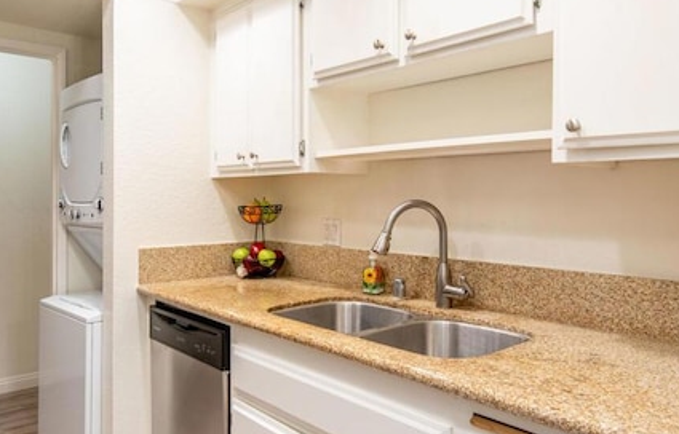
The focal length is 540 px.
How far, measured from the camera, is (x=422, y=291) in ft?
6.35

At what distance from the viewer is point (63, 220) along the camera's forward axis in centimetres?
263

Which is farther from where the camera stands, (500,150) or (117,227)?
(117,227)

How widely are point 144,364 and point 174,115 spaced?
1059 millimetres

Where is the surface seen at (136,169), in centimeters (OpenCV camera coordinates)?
(-83, -19, 218)

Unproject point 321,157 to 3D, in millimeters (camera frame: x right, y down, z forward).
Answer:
(-66, -216, 1967)

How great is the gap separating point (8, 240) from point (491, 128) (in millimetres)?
3166

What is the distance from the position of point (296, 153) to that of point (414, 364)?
3.49 feet

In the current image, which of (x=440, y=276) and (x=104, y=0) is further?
(x=104, y=0)

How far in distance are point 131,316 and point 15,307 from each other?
182cm

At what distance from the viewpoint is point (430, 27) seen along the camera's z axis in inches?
60.9

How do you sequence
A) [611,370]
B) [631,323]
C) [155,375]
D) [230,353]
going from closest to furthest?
[611,370], [631,323], [230,353], [155,375]

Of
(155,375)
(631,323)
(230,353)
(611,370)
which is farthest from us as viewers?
(155,375)

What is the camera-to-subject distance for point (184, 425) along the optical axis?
191cm

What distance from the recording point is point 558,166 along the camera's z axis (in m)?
1.62

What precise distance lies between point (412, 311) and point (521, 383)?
73 centimetres

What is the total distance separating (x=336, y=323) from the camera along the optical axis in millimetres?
1997

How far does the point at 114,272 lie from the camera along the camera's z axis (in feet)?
6.94

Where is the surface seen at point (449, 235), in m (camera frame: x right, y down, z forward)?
(0.37, 0.06, 1.88)

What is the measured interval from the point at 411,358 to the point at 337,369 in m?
0.23

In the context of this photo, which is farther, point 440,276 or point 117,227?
point 117,227

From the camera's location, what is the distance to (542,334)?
1.43 meters

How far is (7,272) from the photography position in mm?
3408
